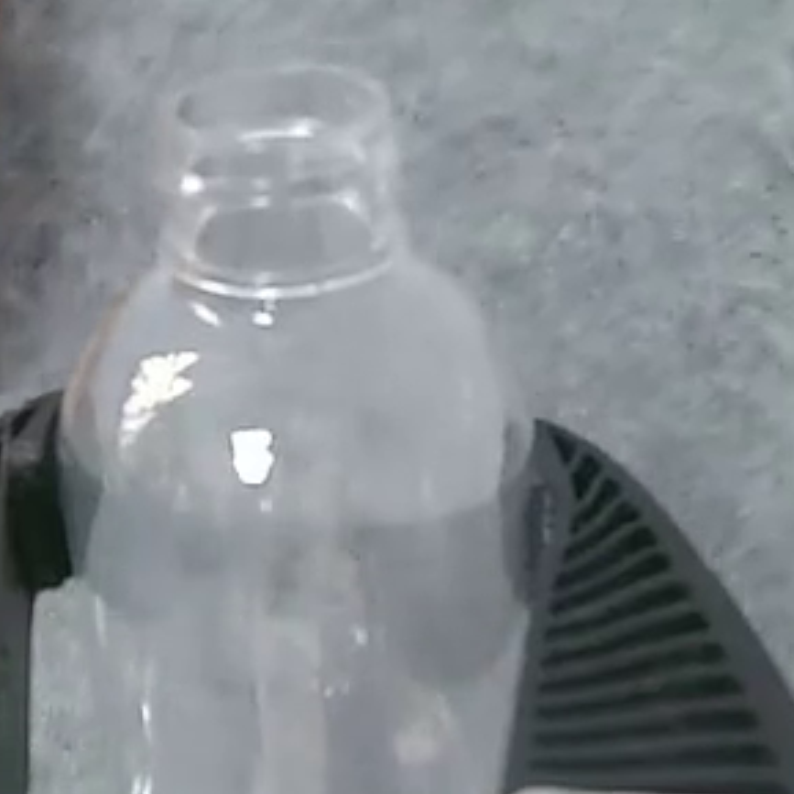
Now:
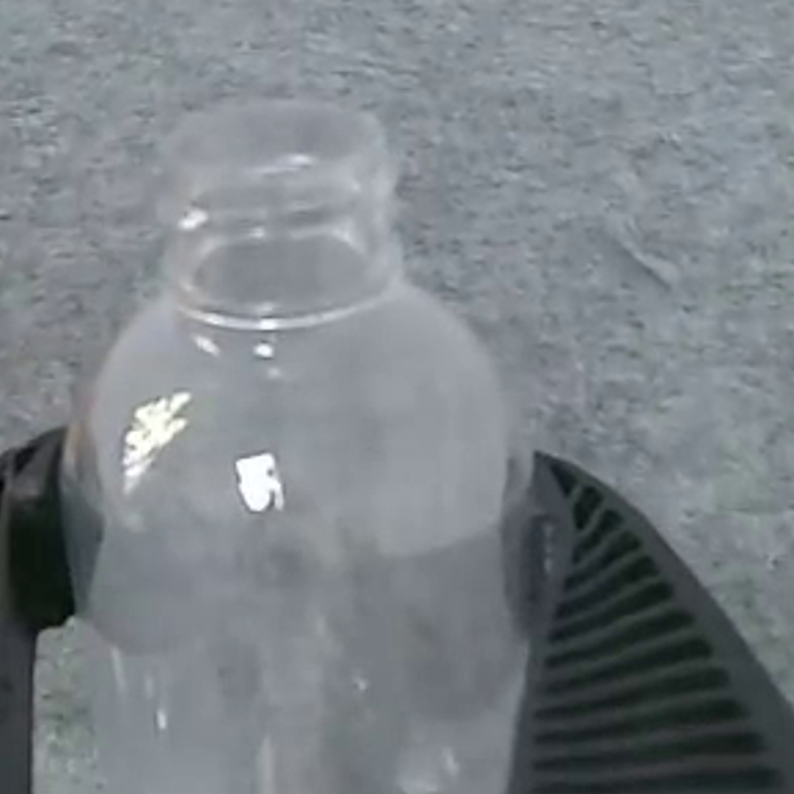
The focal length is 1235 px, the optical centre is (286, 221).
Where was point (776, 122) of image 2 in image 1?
out of view
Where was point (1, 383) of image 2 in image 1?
[134, 230]
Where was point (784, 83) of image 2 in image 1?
out of view
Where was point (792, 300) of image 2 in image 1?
out of view
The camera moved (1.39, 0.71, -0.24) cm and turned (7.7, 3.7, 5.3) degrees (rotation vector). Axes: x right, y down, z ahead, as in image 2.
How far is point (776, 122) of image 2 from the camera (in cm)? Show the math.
Same point in image 1: out of view, so can't triangulate
Depth ~ 34.7 cm
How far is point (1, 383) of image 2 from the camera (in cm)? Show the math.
Same point in image 1: (134, 230)
Lens distortion: small
Without the rotation = (134, 230) rotated by (-7.7, -3.7, -5.3) degrees = (59, 416)
Shift in x = 59 - 1 = 58 px
Pixels from centre = 59 - 286 = -227 px
Depth = (focal length * move right - pixels from centre * move ahead) / shift = (1235 * 1.39 - (-227) * (-0.24)) / 58 = (1716.65 - 54.48) / 58 = 1662.17 / 58 = 28.7 cm
